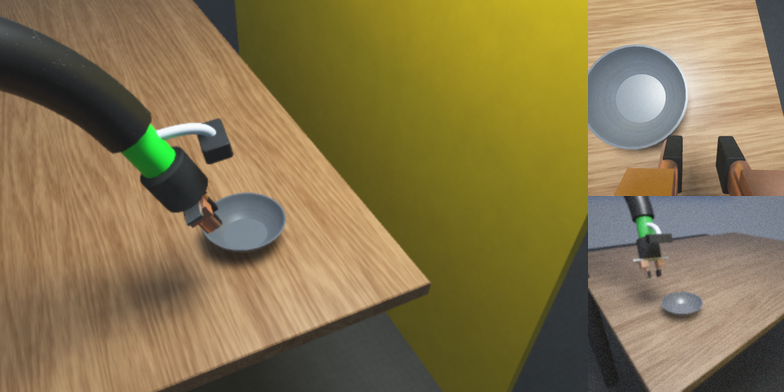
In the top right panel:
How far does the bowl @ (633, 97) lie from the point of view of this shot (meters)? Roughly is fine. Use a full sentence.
The distance from the camera to the bowl @ (633, 97) is 0.21 m.
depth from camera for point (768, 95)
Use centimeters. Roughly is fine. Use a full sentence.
In camera coordinates, point (768, 95) has a depth of 23 cm.
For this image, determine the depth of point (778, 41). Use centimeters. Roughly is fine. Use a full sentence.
The distance between the lens and point (778, 41) is 113 cm.
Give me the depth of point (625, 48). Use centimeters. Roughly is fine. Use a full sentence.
In camera coordinates, point (625, 48) has a depth of 19 cm.
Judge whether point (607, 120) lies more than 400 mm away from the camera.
No
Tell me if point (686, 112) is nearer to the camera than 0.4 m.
Yes
